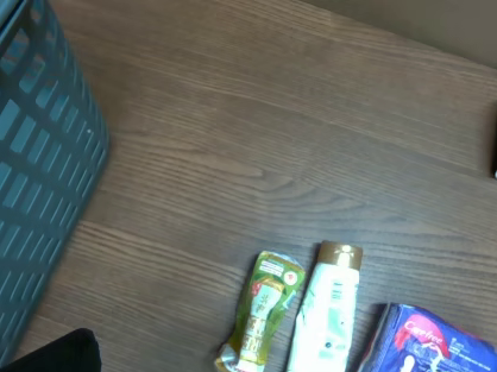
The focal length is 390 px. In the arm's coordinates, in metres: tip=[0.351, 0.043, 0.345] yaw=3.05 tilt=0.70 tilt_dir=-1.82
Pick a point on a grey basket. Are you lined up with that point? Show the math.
Grey basket: at (11, 138)
Going straight down, the gripper lands at: (251, 319)
Offset right in the image ≈ -0.167 m
Offset up in the image ≈ 0.117 m
Image right, in the arm's axes = (cos(yaw), sin(yaw)) = (cos(3.05), sin(3.05)) = (-0.996, 0.091)
Image up, in the arm's axes = (-sin(yaw), cos(yaw)) = (-0.091, -0.996)
Move = offset right * image right + offset up * image up = -0.167 * (-0.996, 0.091) + 0.117 * (-0.091, -0.996) = (0.156, -0.132) m
Target = tip + move = (0.351, 0.043) + (0.156, -0.132) = (0.507, -0.089) m
Length of the move = sqrt(0.156^2 + (-0.132)^2) = 0.204 m
Lined up (within 0.02 m)? 0.204 >= 0.02, so no
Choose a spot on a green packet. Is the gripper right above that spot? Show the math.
Green packet: at (277, 275)
Going straight down, the gripper lands at: (251, 319)
Offset right in the image ≈ 0.026 m
Offset up in the image ≈ 0.044 m
Image right, in the arm's axes = (cos(yaw), sin(yaw)) = (cos(3.05), sin(3.05)) = (-0.996, 0.091)
Image up, in the arm's axes = (-sin(yaw), cos(yaw)) = (-0.091, -0.996)
Move = offset right * image right + offset up * image up = 0.026 * (-0.996, 0.091) + 0.044 * (-0.091, -0.996) = (-0.030, -0.041) m
Target = tip + move = (0.351, 0.043) + (-0.030, -0.041) = (0.321, 0.002) m
Length of the move = sqrt((-0.030)^2 + (-0.041)^2) = 0.051 m
Lined up (within 0.02 m)? 0.051 >= 0.02, so no
